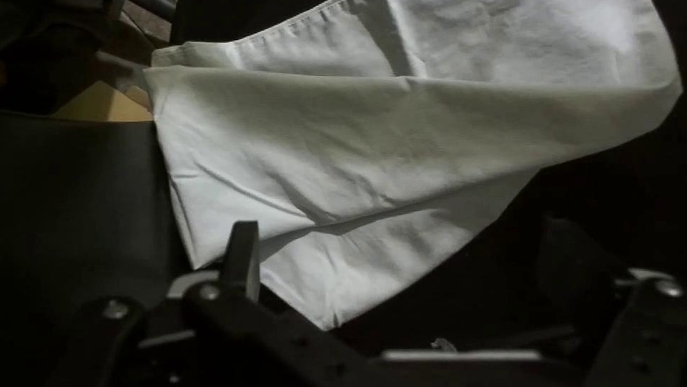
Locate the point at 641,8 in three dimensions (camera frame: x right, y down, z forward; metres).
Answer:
(0.210, -0.131, 0.383)

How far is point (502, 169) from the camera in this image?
385mm

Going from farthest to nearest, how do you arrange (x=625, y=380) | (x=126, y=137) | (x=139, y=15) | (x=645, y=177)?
(x=139, y=15) → (x=645, y=177) → (x=126, y=137) → (x=625, y=380)

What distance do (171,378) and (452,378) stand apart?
0.061 metres

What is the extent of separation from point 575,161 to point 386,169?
0.155 meters

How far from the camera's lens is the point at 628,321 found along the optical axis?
0.101 metres

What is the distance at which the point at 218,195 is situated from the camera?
361 mm

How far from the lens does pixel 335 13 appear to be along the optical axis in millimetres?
373

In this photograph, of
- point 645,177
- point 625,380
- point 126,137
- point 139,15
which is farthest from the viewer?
point 139,15

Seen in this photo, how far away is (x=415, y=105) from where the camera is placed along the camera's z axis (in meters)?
0.384

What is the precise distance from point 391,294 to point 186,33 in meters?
0.252

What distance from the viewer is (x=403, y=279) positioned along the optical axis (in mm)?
410

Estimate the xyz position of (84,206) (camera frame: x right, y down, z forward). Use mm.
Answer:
(-174, 9, 341)

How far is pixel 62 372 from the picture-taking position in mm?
88

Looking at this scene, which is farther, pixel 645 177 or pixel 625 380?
pixel 645 177

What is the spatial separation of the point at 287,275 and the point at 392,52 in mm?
186

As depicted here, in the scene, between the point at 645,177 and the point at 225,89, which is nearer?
the point at 225,89

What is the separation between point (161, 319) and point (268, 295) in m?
0.310

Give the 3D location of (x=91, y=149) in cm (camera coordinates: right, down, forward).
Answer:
(-16.9, -3.0, 34.0)

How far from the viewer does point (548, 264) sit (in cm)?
16.1

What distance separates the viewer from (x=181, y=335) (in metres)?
0.110

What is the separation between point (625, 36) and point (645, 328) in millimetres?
347

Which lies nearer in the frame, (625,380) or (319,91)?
(625,380)
